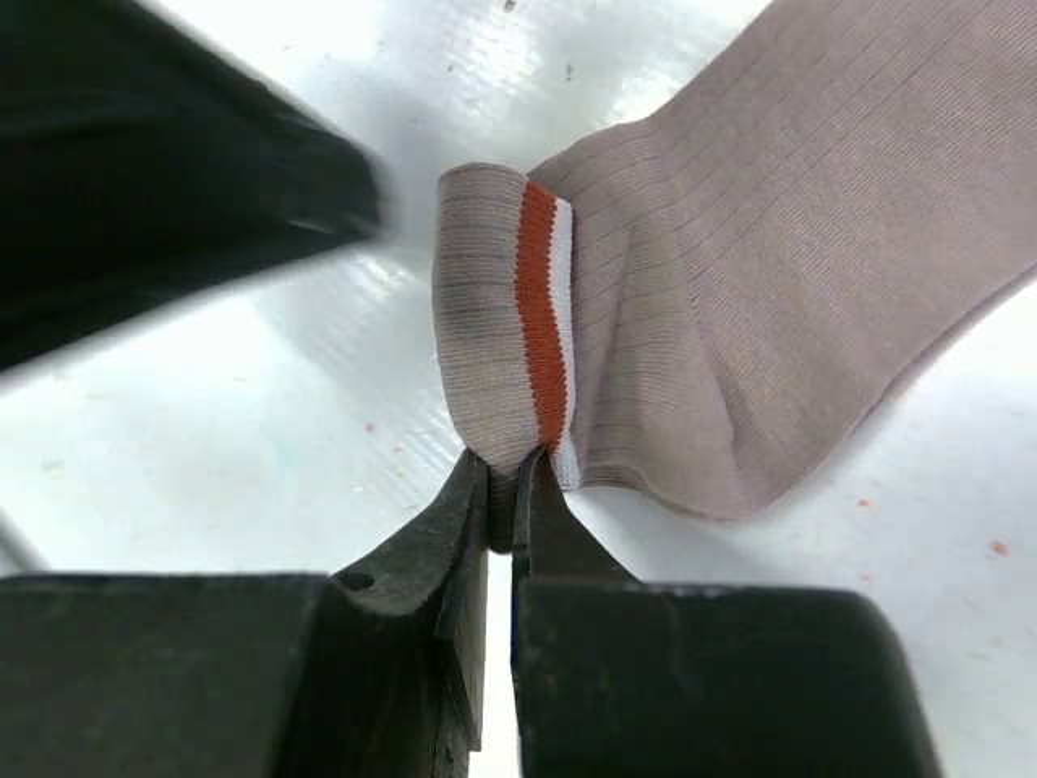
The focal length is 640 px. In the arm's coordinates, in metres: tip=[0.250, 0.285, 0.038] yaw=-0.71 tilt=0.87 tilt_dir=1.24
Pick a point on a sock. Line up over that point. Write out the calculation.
Sock: at (678, 307)
Where the gripper would land: (553, 445)
Error right in the image ≈ 0.034 m
Error up in the image ≈ 0.037 m
Image right, in the arm's axes = (cos(yaw), sin(yaw)) = (cos(-0.71), sin(-0.71)) = (0.758, -0.652)
Image up, in the arm's axes = (-sin(yaw), cos(yaw)) = (0.652, 0.758)
Move = error right * image right + error up * image up = 0.034 * (0.758, -0.652) + 0.037 * (0.652, 0.758) = (0.050, 0.006) m
Goal = tip + move = (0.250, 0.285) + (0.050, 0.006) = (0.300, 0.291) m
Length of the move = sqrt(0.050^2 + 0.006^2) = 0.050 m
Lined up before the move (within 0.02 m)? 0.050 >= 0.02, so no
